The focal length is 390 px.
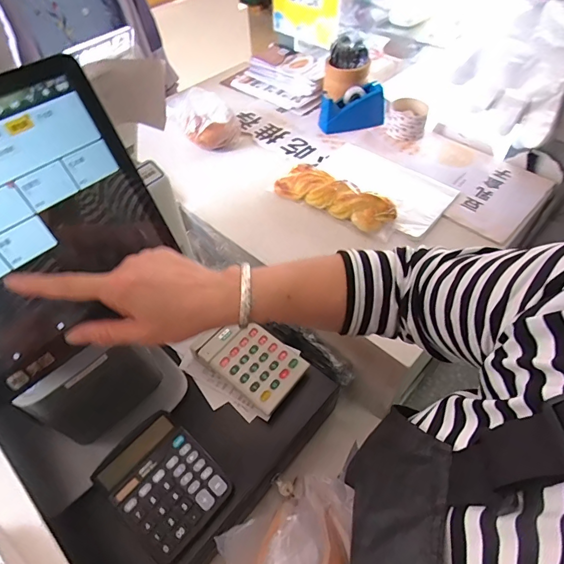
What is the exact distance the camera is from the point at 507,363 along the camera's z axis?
22.0cm

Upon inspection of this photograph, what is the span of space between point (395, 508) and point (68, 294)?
27.1 cm

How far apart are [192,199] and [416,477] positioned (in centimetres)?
66.9

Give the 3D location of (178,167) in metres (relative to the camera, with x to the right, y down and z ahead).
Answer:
(-0.211, -0.234, 0.796)

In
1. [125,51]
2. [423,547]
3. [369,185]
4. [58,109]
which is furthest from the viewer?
[369,185]

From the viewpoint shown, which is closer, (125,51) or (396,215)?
(125,51)

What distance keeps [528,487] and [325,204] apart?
57.0cm

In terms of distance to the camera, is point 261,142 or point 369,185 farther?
point 261,142

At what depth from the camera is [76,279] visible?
0.966 feet

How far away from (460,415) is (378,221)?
468 mm

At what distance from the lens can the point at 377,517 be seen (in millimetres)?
247

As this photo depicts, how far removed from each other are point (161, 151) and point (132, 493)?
60.8 centimetres

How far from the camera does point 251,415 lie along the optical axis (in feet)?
1.868

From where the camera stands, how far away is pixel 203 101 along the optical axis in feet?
2.624

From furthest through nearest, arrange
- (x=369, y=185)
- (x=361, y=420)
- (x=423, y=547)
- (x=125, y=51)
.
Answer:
(x=369, y=185), (x=361, y=420), (x=125, y=51), (x=423, y=547)

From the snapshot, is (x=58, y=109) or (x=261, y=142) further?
(x=261, y=142)

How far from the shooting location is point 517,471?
18.7 cm

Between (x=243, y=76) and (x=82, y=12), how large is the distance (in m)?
0.380

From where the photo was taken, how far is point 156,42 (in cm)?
103.8

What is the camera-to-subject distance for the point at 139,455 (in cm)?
50.6

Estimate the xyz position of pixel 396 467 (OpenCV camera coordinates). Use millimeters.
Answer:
(75, 121, 255)

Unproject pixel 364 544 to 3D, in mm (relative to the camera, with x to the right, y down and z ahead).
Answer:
(52, 163, 243)

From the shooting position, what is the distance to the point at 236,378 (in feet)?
1.855
